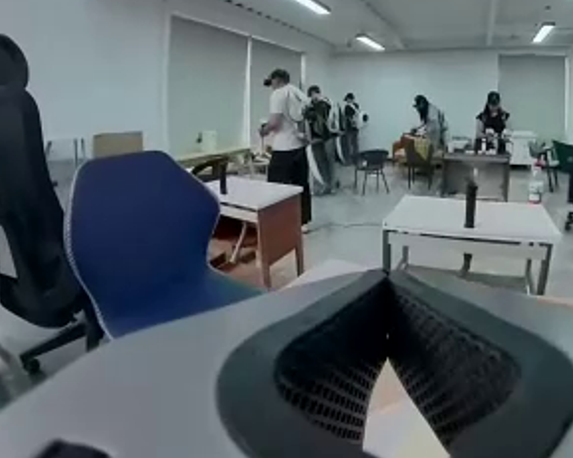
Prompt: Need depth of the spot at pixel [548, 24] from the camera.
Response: 95.2 in

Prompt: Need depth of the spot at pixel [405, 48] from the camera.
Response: 149.2 in

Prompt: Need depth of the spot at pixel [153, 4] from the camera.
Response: 114.7 in

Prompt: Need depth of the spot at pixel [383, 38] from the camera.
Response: 150.9 in

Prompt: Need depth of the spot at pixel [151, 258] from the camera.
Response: 34.8 in

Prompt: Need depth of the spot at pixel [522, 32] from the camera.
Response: 111.9 in

